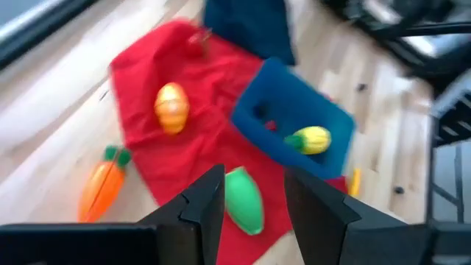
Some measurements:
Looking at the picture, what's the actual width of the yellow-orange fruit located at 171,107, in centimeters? About 4.8 cm.
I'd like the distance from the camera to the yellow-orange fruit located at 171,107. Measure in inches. Maybe 12.9 in.
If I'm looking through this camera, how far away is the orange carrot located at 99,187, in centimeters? Approximately 26.4 cm.
